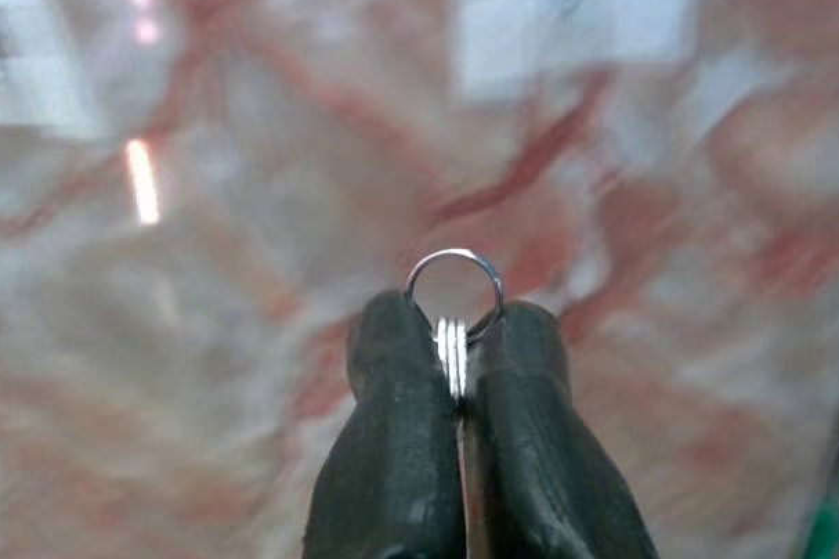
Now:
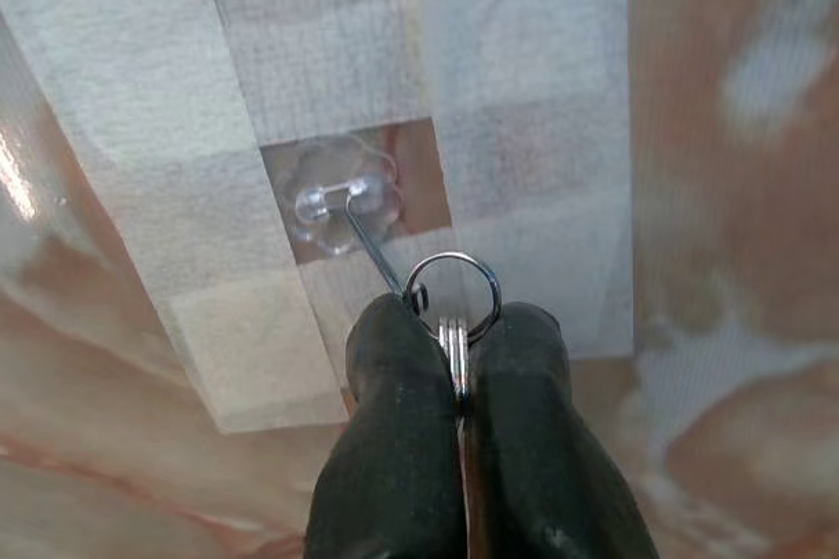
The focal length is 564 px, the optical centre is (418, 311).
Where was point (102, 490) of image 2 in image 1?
[361, 140]
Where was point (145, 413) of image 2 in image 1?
[408, 82]
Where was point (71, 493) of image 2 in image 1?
[343, 141]
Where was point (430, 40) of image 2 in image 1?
out of view
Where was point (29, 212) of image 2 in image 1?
out of view
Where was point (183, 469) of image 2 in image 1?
[412, 128]
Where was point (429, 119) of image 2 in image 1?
out of view
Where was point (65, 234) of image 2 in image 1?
out of view
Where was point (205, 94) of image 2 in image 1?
out of view
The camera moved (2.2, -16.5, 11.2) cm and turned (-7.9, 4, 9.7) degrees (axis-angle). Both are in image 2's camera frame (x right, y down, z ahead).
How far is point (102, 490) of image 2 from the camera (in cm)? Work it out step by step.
Same point in image 1: (361, 140)
Lens distortion: small
Without the rotation = (361, 140) rotated by (7.9, -4, -9.7) degrees = (280, 65)
Disparity in y = 65 - 490 = -425 px
Pixels from centre = 65 - 311 = -246 px
Depth = (focal length × move down - pixels from centre × move ahead) / disparity = (564 × (-16.5) - (-246) × 11.2) / (-425) = (-9306 - (-2755.2)) / (-425) = -6550.8 / (-425) = 15.4 cm
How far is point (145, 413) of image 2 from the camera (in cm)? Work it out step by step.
Same point in image 1: (408, 82)
Lens distortion: small
Without the rotation = (408, 82) rotated by (7.9, -4, -9.7) degrees = (318, -7)
Disparity in y = -7 - 413 = -420 px
Pixels from centre = -7 - 311 = -318 px
Depth = (focal length × move down - pixels from centre × move ahead) / disparity = (564 × (-16.5) - (-318) × 11.2) / (-420) = (-9306 - (-3561.6)) / (-420) = -5744.4 / (-420) = 13.7 cm
